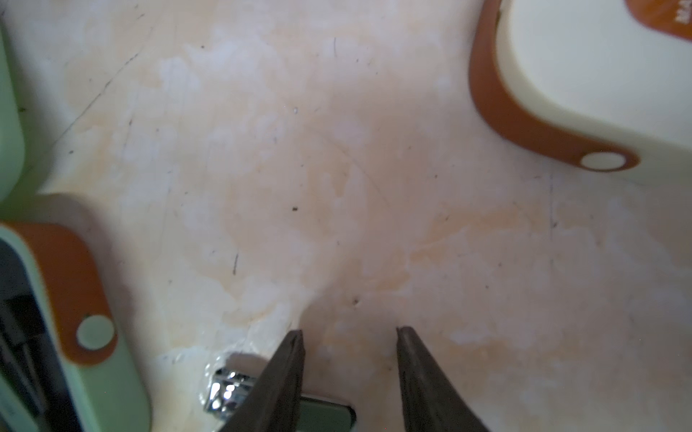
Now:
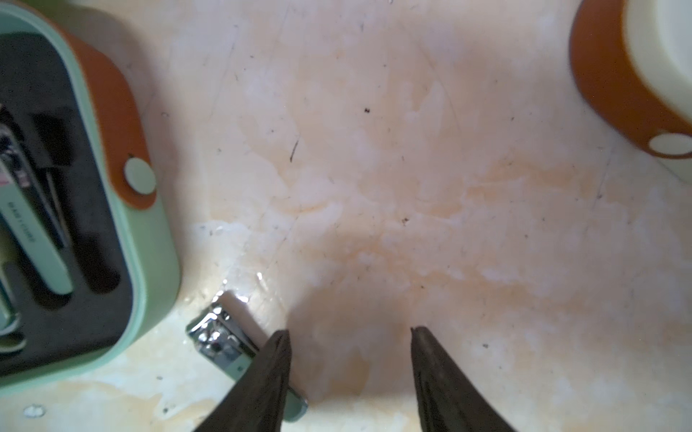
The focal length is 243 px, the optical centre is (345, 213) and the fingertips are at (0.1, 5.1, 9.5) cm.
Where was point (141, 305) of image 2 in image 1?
out of view
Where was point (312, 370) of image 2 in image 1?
out of view
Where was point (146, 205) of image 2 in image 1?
[104, 357]
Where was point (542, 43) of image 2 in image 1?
[445, 100]
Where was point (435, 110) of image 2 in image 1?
[358, 190]
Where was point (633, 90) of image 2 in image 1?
[535, 124]
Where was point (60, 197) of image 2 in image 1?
[36, 364]
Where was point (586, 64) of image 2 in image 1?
[490, 106]
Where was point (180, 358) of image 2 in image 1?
out of view
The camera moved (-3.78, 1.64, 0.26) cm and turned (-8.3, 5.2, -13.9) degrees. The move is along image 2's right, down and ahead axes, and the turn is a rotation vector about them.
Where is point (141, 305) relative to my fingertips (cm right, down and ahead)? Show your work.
In image 1: out of view, so can't triangulate
Depth ≈ 8.3 cm
Right of the camera ≈ -7.0 cm
Down from the camera ≈ 2.9 cm
Offset = (right, down, depth) − fingertips = (-7.0, 2.9, 8.3) − (0.1, 5.1, 9.5) = (-7.1, -2.2, -1.2) cm
Is that point where the fingertips would close? no
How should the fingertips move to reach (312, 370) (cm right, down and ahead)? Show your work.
In image 1: out of view, so can't triangulate
Depth ≈ 10.4 cm
Right of the camera ≈ -1.4 cm
Down from the camera ≈ 6.3 cm
Offset = (right, down, depth) − fingertips = (-1.4, 6.3, 10.4) − (0.1, 5.1, 9.5) = (-1.5, 1.2, 0.9) cm
Is that point where the fingertips would close? maybe
